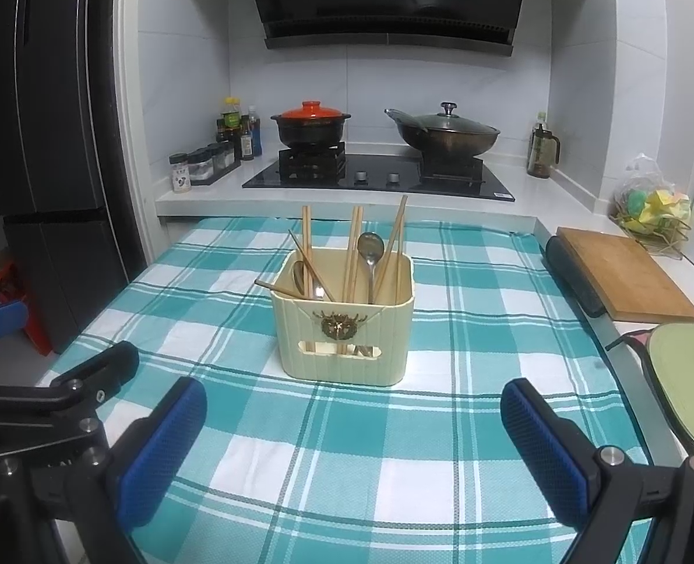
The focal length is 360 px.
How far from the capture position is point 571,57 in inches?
32.77

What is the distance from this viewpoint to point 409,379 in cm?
44.1

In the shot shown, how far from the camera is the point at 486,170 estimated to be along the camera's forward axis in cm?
111.2

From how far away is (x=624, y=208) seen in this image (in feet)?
2.317

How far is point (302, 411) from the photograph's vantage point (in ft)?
1.310

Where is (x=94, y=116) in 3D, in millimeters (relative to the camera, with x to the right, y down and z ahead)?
(-688, -444, 715)

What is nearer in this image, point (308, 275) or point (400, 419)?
point (400, 419)

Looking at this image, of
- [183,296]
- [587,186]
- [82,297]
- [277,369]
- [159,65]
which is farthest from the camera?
[82,297]

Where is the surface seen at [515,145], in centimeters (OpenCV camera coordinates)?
(65.4, -52.6, 121.0)

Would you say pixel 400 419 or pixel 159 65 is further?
pixel 159 65

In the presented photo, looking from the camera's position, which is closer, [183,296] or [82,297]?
[183,296]

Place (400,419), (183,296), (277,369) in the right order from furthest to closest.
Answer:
(183,296), (277,369), (400,419)

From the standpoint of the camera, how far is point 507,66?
1.054 metres

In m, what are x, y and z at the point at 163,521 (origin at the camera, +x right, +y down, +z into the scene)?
(-0.183, 0.239, 0.262)

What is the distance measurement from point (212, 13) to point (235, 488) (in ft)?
4.621

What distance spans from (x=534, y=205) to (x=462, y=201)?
0.207 metres

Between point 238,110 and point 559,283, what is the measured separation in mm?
1225

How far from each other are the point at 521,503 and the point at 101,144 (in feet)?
3.756

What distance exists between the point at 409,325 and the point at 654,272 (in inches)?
20.85

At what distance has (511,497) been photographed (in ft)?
0.942

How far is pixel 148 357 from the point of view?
46.6 centimetres

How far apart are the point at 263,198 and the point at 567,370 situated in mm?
766

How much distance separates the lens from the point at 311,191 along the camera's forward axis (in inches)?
35.74
